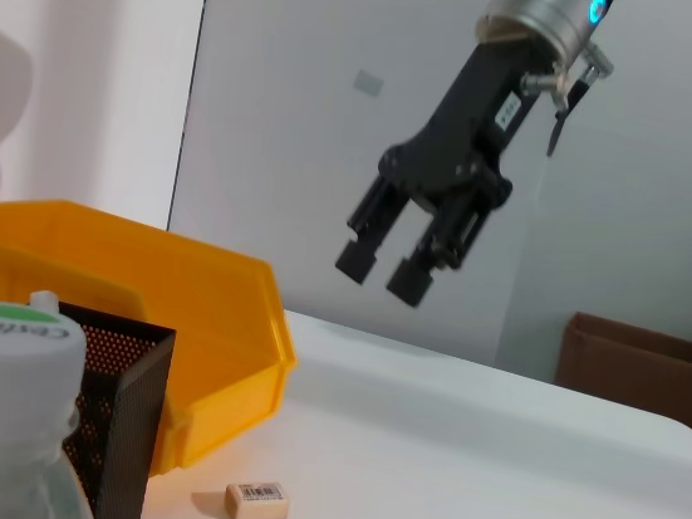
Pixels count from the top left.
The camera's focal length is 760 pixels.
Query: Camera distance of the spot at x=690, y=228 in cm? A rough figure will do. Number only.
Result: 261
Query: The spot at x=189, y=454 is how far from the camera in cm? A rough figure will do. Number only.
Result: 41
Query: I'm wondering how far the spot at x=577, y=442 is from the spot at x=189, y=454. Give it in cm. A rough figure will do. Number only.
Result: 37
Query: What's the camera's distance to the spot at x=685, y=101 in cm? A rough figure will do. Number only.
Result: 254
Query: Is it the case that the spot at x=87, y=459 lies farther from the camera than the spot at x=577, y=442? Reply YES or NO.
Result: NO
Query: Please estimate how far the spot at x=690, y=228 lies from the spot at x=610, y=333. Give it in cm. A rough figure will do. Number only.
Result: 44
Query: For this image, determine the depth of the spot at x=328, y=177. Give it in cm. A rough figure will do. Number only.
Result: 85
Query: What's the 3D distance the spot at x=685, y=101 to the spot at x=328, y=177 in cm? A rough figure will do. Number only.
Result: 208
